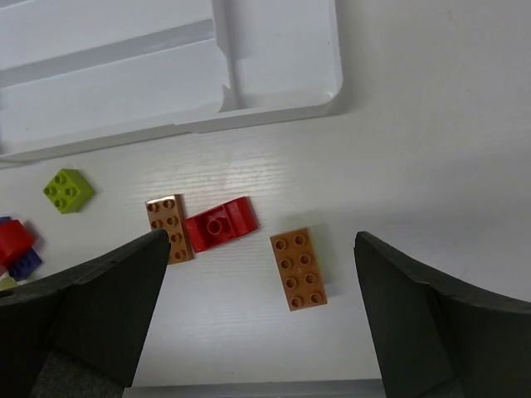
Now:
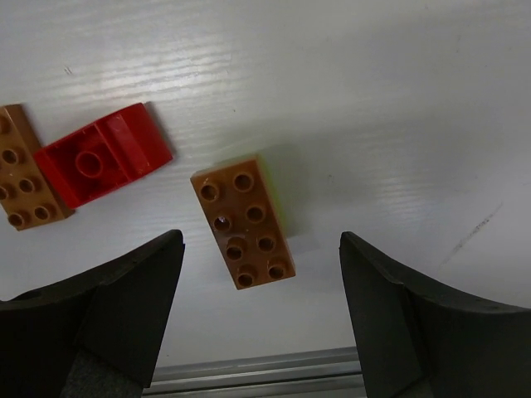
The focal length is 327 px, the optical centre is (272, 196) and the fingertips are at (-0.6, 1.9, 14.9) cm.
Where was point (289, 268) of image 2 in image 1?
[323, 297]
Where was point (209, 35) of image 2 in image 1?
[285, 164]
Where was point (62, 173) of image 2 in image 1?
[199, 231]
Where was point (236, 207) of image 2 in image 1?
[294, 255]
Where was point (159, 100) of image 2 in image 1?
[254, 196]
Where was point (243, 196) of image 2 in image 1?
[298, 248]
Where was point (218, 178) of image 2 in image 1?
[286, 237]
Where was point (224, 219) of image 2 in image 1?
[286, 261]
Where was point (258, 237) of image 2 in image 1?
[305, 274]
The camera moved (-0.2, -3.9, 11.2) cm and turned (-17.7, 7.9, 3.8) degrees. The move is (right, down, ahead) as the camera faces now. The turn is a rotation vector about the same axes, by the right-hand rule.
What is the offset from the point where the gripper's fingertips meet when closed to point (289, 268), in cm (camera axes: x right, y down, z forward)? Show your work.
In image 1: (323, 297)
Lens distortion: small
Without the rotation = (323, 297) rotated by (17.7, -7.9, -3.8) degrees = (279, 190)
Shift in y = 190 - 268 = -78 px
Pixels from centre = 190 - 196 = -6 px
Depth = (focal length · move down - pixels from centre · move ahead) / shift = (327 · (-3.9) - (-6) · 11.2) / (-78) = (-1275.3 - (-67.2)) / (-78) = -1208.1 / (-78) = 15.5 cm
Right of the camera = (x - centre x) · depth / focal length = (289 - 272) · 15.5 / 327 = 0.8 cm
Down from the camera = (y - centre y) · depth / focal length = (268 - 196) · 15.5 / 327 = 3.4 cm
Offset = (right, down, depth) - fingertips = (0.8, 3.4, 15.5) - (-0.6, 1.9, 14.9) = (1.4, 1.5, 0.6) cm
Between the fingers? maybe
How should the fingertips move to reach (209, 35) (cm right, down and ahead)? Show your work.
In image 1: (285, 164)
Lens distortion: small
Without the rotation = (285, 164) rotated by (17.7, -7.9, -3.8) degrees = (233, 55)
Shift in x = 233 - 209 = 24 px
Pixels from centre = 233 - 272 = -39 px
Depth = (focal length · move right - pixels from centre · move ahead) / shift = (327 · (-0.2) - (-39) · 11.2) / 24 = (-65.4 - (-436.8)) / 24 = 371.4 / 24 = 15.5 cm
Right of the camera = (x - centre x) · depth / focal length = (209 - 272) · 15.5 / 327 = -3.0 cm
Down from the camera = (y - centre y) · depth / focal length = (35 - 196) · 15.5 / 327 = -7.6 cm
Offset = (right, down, depth) - fingertips = (-3.0, -7.6, 15.5) - (-0.6, 1.9, 14.9) = (-2.4, -9.5, 0.6) cm
Between the fingers? no
